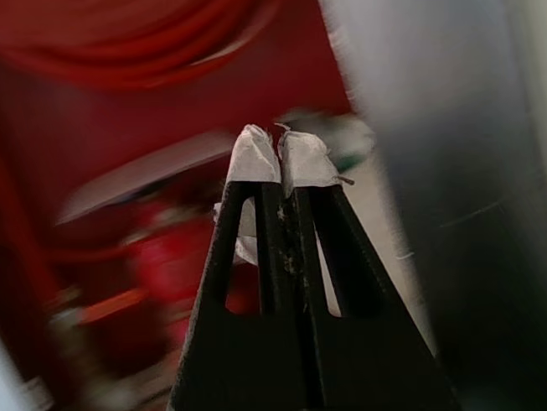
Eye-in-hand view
[INFO] distance from camera to point (x=172, y=272) (millimetres): 577
[INFO] distance point (x=183, y=26) to point (x=316, y=25) (millimetres): 212
[INFO] depth of point (x=146, y=206) (millimetres): 592
[INFO] depth reading for point (x=47, y=356) (millimetres): 611
[INFO] camera depth of point (x=183, y=26) (millimetres): 520
